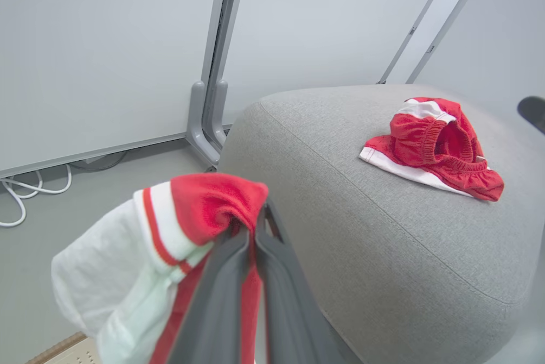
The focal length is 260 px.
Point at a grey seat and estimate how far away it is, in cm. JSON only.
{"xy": [400, 242], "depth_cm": 34.7}
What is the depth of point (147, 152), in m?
0.810
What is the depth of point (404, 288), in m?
0.340
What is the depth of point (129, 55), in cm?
55.5
